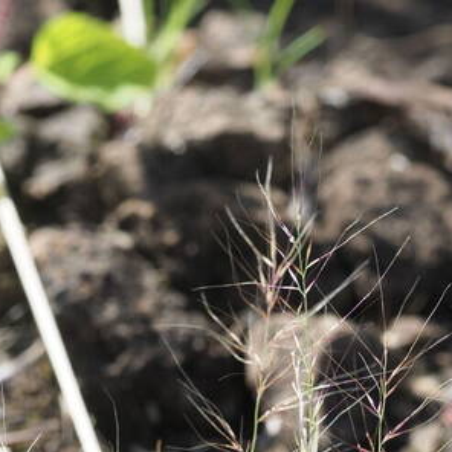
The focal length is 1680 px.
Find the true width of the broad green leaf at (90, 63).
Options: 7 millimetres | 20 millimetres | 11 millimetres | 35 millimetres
35 millimetres
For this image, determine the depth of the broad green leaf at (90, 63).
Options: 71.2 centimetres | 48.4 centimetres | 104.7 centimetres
71.2 centimetres
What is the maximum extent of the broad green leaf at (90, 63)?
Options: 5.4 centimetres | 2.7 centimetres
5.4 centimetres
